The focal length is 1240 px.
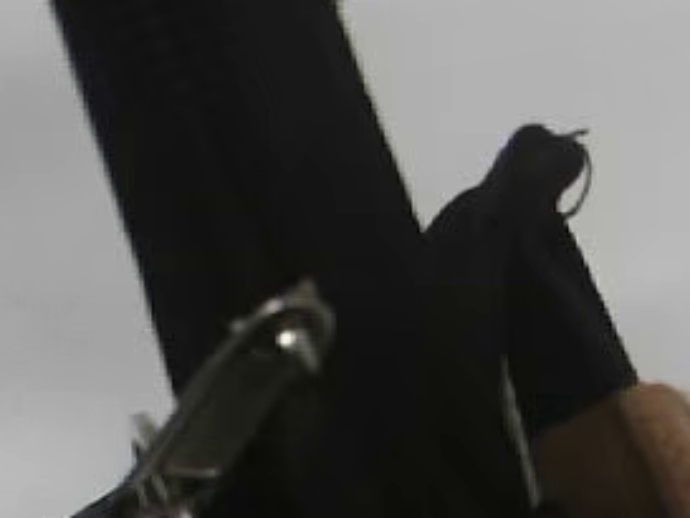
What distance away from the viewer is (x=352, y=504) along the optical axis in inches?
4.25

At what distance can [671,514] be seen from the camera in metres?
0.16

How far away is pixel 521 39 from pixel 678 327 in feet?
0.34

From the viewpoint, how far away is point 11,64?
14.45 inches

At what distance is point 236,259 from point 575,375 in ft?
0.27

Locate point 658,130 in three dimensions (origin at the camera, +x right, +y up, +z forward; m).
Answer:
(0.096, 0.039, 0.394)

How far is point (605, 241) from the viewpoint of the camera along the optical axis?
1.243 feet

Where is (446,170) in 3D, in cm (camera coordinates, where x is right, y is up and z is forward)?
(3.1, 2.7, 38.7)

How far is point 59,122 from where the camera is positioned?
14.25 inches

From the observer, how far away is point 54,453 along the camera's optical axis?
0.32m

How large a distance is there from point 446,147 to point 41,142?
0.12 meters

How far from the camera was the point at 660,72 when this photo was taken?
1.319 ft

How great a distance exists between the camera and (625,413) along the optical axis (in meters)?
0.17

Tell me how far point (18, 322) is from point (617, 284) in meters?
0.17

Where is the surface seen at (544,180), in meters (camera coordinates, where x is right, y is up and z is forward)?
(0.027, 0.011, 0.175)

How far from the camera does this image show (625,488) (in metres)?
0.17
